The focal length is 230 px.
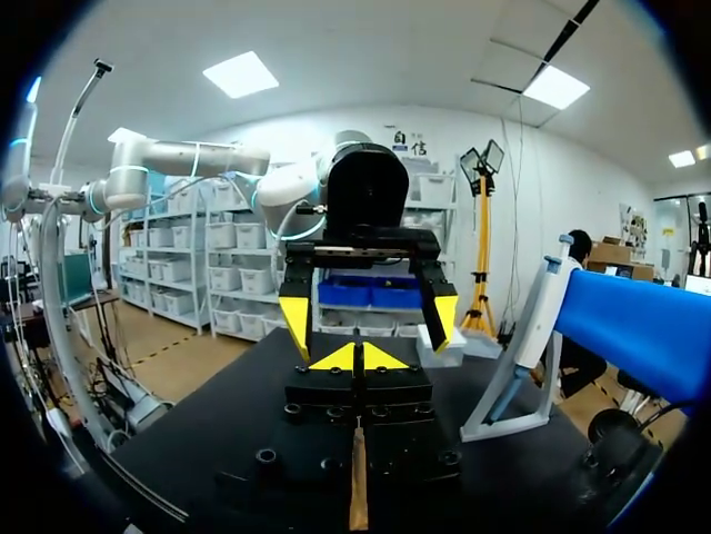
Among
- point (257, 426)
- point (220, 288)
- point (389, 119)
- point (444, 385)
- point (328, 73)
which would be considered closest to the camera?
point (257, 426)

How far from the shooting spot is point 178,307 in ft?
7.18

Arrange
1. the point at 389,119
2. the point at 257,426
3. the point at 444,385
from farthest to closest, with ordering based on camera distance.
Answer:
the point at 389,119, the point at 444,385, the point at 257,426

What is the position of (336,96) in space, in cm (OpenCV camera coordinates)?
(-26.3, -178.1, 210.3)

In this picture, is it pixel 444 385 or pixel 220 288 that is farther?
pixel 220 288

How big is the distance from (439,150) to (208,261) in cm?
265.6

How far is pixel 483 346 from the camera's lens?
50.9 cm

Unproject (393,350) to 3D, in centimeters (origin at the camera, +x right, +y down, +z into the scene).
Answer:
(9.0, 24.3, 58.8)

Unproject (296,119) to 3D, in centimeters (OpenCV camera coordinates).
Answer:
(-76.5, -167.0, 237.1)

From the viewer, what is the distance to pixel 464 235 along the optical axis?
218.9cm

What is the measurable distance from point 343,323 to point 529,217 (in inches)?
91.26

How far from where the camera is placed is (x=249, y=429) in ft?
0.86

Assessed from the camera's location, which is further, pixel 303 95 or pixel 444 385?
pixel 303 95

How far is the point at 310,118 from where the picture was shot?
7.708 ft

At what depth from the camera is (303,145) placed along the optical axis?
2.37 metres

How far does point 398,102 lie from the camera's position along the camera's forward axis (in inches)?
86.28

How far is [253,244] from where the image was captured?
6.515 feet

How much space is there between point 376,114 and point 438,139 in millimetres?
744

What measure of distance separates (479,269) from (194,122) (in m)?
3.75

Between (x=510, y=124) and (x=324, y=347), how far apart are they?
306.4cm

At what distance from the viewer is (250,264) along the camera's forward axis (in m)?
2.44

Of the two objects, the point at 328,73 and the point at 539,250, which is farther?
the point at 539,250

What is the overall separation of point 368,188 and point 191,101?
9.941ft
